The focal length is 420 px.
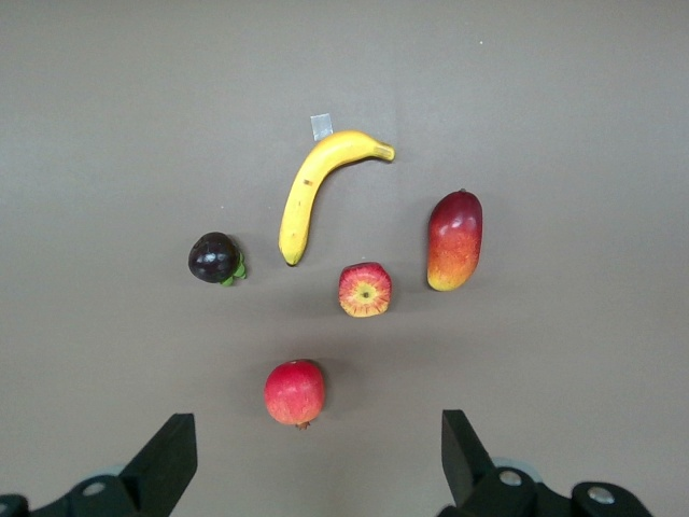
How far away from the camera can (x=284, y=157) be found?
0.525 meters

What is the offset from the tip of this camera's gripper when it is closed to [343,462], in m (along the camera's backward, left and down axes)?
(-0.424, -0.005, 0.220)

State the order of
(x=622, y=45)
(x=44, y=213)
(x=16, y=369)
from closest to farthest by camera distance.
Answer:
(x=622, y=45) < (x=44, y=213) < (x=16, y=369)

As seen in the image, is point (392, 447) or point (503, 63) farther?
point (392, 447)

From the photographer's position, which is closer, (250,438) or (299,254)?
(299,254)

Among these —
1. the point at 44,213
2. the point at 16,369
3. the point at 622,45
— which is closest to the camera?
the point at 622,45

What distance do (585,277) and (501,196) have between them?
15.2 cm

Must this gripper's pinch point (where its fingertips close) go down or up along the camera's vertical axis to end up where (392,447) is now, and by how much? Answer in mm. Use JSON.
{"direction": "down", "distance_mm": 196}

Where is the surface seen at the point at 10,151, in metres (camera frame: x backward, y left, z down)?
(-0.534, 0.436, -0.144)

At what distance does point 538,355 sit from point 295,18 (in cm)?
52.7

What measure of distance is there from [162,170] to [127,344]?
0.243 meters

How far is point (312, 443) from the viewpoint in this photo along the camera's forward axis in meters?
0.586

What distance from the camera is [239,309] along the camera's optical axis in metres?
0.559

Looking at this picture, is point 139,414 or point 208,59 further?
point 139,414

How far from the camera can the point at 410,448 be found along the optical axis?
581 millimetres

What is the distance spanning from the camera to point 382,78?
1.658 feet

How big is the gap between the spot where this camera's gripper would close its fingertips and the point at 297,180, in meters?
0.370

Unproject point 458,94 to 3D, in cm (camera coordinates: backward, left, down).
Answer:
(-50.5, -13.4, -20.5)

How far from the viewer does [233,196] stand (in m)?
0.535

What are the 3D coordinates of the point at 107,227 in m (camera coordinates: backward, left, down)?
(-0.547, 0.318, -0.047)

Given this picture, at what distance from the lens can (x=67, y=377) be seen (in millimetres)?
583

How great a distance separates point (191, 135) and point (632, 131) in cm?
54.5

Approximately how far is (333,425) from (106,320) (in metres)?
0.345

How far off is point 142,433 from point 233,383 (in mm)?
157

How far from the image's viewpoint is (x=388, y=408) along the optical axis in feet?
1.879

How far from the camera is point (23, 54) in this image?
1.688ft

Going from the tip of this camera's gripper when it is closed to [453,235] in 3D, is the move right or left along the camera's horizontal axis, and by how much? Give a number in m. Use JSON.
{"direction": "right", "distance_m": 0.131}
